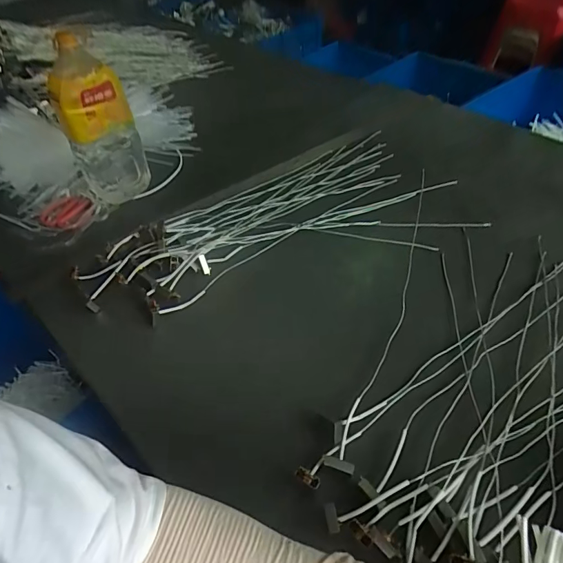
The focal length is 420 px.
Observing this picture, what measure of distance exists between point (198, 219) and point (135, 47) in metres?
0.596

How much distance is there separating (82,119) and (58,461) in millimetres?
565

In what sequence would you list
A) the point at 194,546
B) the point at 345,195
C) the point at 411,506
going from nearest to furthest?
the point at 194,546
the point at 411,506
the point at 345,195

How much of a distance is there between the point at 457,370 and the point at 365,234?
0.902ft

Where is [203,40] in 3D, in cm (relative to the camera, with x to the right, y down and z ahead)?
(-20.5, -63.7, 110.5)

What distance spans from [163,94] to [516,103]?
44.49 inches

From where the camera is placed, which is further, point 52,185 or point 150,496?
point 52,185

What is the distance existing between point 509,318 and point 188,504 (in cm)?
50.5

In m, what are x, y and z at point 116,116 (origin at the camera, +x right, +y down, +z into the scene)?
(-0.270, -0.271, 0.685)

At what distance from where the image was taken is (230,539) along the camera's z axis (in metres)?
0.305

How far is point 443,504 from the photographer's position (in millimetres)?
426

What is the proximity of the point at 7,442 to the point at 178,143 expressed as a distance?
79.1cm

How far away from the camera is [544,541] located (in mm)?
287

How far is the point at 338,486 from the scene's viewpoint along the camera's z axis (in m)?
0.463

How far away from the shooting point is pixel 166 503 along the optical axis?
1.063ft

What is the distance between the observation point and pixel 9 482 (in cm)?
22.8

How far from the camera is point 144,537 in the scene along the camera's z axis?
29.9 cm

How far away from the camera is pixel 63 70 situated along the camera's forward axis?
2.039ft

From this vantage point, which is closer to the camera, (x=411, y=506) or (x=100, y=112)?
(x=411, y=506)

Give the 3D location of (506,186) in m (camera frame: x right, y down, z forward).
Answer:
(0.444, -0.187, 0.825)

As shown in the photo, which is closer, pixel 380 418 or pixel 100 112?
pixel 380 418

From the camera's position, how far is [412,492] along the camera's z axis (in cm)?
43.1

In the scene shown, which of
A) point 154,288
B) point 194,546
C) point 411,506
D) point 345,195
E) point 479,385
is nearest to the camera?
point 194,546
